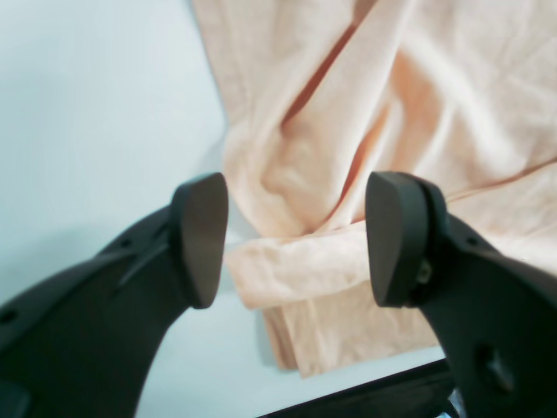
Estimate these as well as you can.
Prompt: ok so the surface at (x=157, y=164) and the T-shirt at (x=449, y=86), which one is further away from the camera in this shot
Response: the surface at (x=157, y=164)

Prompt: Which one is more distant from the lens: the surface at (x=423, y=91) or the surface at (x=21, y=42)?
Response: the surface at (x=21, y=42)

Prompt: Estimate depth: the surface at (x=528, y=26). Roughly is fine. Say it as you would aloud.
Response: six inches

Prompt: Tell me the distance between the camera and the surface at (x=73, y=183). Roughly is fine. Say it as you would aloud.
Response: ten inches

Prompt: The surface at (x=57, y=128) is less than 18 inches from camera, true? Reply YES or NO.
Response: YES

Prompt: Find the real distance, not the image one, between the surface at (x=57, y=128) and the T-shirt at (x=449, y=86). Roughly is fine. Say it as you would aloud.
Response: eleven inches

